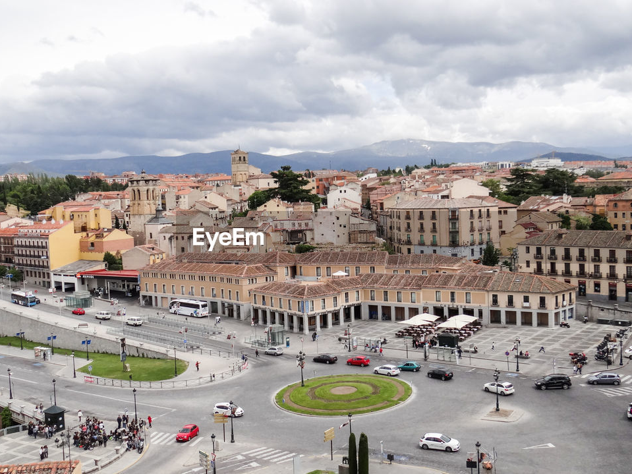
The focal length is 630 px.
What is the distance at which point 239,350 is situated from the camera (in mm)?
67208

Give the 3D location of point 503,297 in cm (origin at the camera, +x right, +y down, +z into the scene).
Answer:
(2172, 704, 7299)

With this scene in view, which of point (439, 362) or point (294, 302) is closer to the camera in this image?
point (439, 362)

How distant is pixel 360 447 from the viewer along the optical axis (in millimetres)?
32148

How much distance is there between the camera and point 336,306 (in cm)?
7663

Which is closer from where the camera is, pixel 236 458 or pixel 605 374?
pixel 236 458

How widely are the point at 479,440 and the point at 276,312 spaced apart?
1676 inches

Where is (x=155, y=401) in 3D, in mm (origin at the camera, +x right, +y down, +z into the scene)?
(-13068, 13398, 50817)

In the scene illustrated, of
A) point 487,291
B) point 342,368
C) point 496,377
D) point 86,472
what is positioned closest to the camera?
point 86,472

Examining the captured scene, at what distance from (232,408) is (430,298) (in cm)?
3753

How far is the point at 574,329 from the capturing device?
6900cm

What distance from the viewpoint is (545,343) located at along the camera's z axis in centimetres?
6282

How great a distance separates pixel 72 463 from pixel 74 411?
27.2 m

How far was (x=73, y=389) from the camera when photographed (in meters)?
56.8

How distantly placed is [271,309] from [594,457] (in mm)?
48210

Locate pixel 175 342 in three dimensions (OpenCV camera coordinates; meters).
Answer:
(-16.02, 12.05, 71.10)

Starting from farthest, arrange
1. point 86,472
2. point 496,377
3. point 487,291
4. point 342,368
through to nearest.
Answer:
point 487,291 → point 342,368 → point 496,377 → point 86,472

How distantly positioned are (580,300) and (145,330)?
5492 cm

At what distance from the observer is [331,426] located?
140 feet

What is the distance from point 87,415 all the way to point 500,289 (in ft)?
154

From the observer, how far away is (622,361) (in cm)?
5490

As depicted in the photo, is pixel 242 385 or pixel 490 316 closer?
pixel 242 385

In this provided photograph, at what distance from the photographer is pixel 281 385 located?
5291cm
